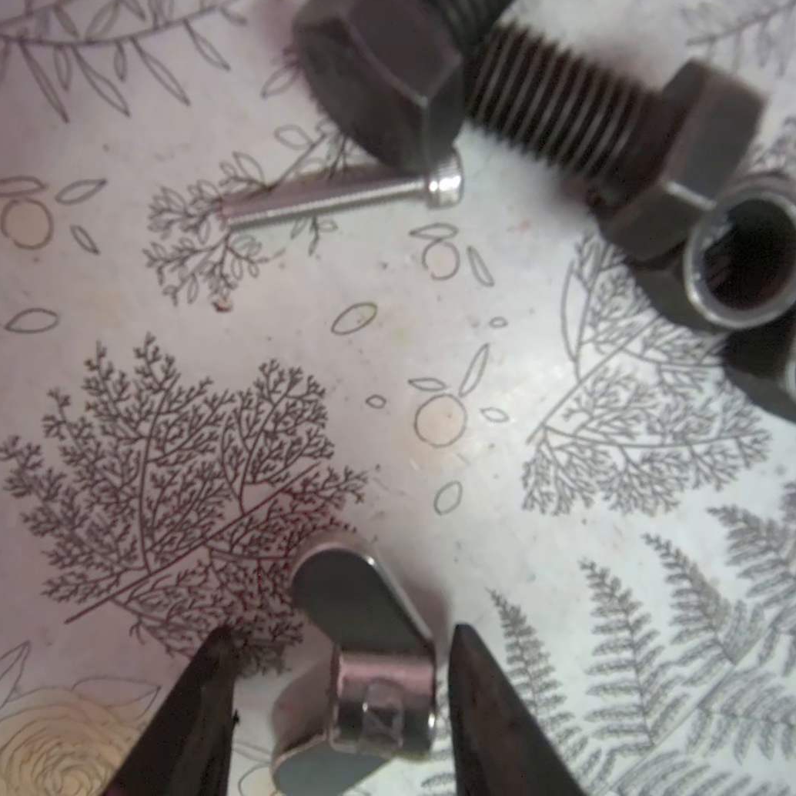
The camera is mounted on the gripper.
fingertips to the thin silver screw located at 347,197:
1 millimetre left, 72 millimetres up, 15 millimetres forward
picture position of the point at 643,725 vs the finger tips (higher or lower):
lower
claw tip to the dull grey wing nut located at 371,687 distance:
10 millimetres
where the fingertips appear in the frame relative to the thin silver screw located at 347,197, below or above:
below
